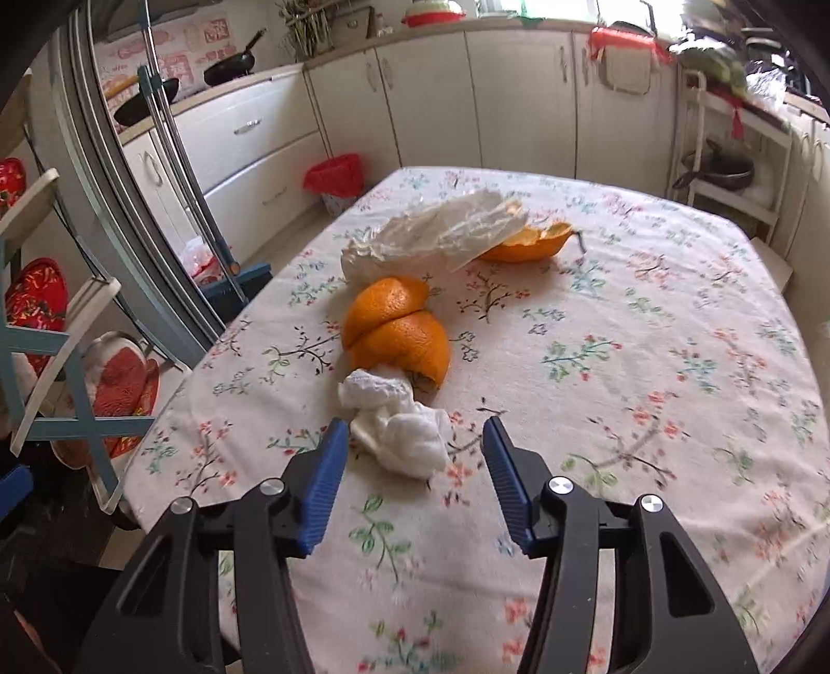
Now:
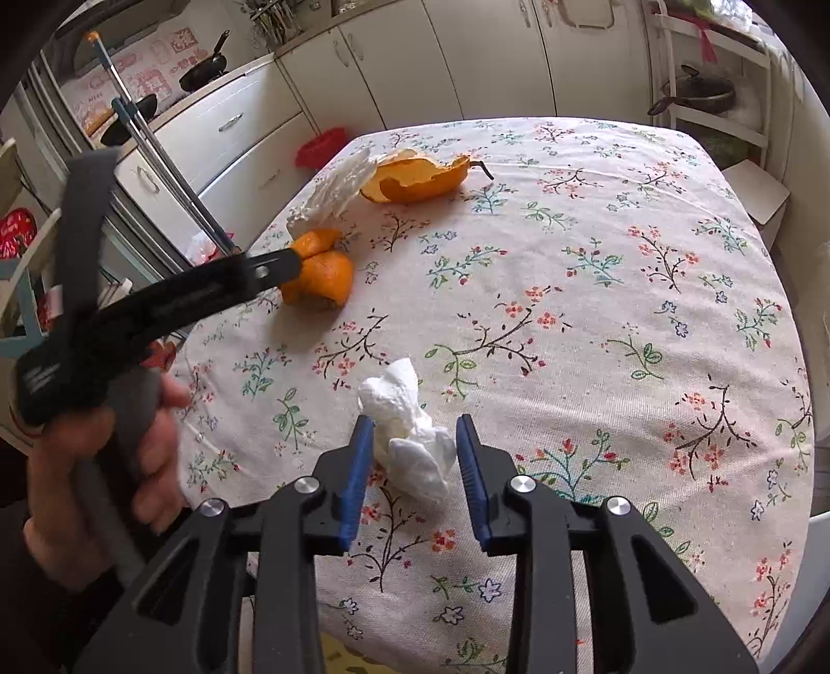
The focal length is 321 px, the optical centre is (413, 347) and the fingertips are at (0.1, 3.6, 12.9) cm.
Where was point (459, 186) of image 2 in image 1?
[554, 255]
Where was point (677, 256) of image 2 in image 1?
[752, 362]
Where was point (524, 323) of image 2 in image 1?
[653, 432]
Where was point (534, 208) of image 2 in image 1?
[633, 296]
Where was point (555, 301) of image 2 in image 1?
[674, 408]
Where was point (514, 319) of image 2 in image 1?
[644, 428]
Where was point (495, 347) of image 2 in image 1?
[631, 459]
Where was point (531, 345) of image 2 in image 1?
[662, 456]
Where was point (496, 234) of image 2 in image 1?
[604, 322]
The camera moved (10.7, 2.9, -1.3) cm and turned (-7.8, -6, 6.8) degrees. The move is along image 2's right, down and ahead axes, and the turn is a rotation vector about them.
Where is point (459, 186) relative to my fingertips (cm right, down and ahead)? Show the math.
Match in image 1: (554, 255)
Lens distortion: too large to triangulate
Depth ≈ 23.8 cm
Right of the camera ≈ 3.8 cm
Down from the camera ≈ -13.2 cm
From the fingertips = (right, down, depth) - fingertips = (3.8, -13.2, 23.8) - (0.1, 3.6, 12.9) = (3.7, -16.8, 10.9) cm
If I closed now, would that point be between the fingertips? no
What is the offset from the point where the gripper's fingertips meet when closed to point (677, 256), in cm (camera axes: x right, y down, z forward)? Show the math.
Match in image 1: (752, 362)
Lens distortion: too large to triangulate
Depth ≈ 13.6 cm
Right of the camera ≈ 15.7 cm
Down from the camera ≈ -5.4 cm
From the fingertips = (right, down, depth) - fingertips = (15.7, -5.4, 13.6) - (0.1, 3.6, 12.9) = (15.6, -9.0, 0.7) cm
If I closed now, would that point be between the fingertips? no
